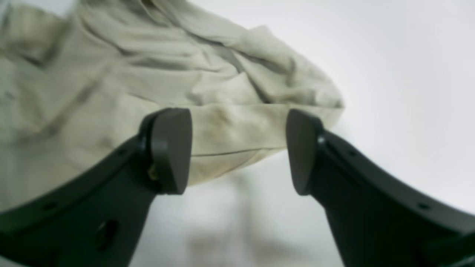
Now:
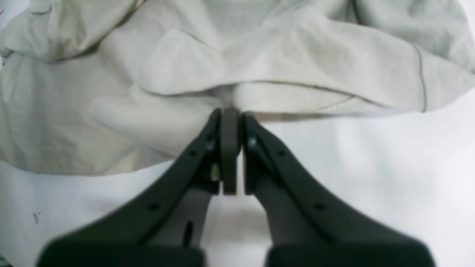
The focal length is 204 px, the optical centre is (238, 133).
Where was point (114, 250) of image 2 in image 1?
on the gripper
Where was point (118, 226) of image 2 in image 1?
on the gripper
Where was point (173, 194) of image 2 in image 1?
on the gripper
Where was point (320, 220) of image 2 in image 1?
on the gripper
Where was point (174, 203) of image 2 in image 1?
on the gripper
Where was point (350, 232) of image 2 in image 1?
on the gripper
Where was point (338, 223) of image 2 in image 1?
on the gripper
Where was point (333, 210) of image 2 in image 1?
on the gripper
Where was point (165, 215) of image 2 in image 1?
on the gripper
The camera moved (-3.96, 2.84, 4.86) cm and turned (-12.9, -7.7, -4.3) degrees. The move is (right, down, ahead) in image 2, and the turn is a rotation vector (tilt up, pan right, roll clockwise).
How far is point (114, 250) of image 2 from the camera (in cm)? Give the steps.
Match in image 1: it moves with the camera, so can't triangulate
Depth ≈ 3.9 cm
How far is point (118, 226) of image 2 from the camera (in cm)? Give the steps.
Match in image 1: it moves with the camera, so can't triangulate
Depth ≈ 5.0 cm
